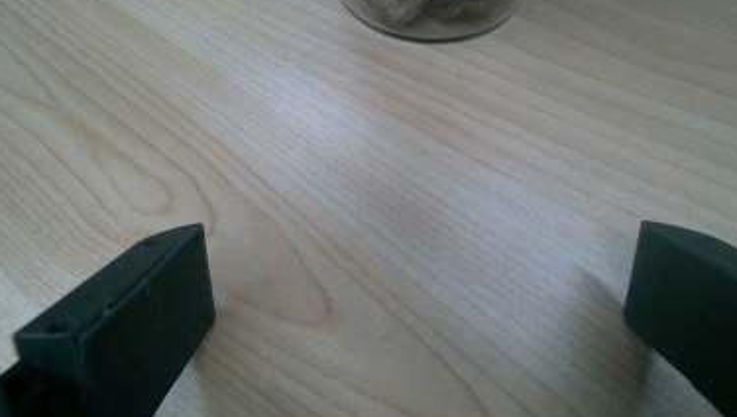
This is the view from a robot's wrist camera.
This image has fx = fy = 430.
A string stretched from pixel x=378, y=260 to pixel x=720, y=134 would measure 9 centimeters.
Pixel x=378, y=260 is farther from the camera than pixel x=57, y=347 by 4 centimeters.
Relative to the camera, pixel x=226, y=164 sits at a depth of 10 centimeters.
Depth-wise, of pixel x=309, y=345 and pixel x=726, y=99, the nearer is pixel x=309, y=345.
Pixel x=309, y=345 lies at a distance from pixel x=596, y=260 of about 6 centimeters.
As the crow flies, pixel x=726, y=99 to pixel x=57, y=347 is 14 centimeters.
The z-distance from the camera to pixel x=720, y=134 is 10 centimeters.
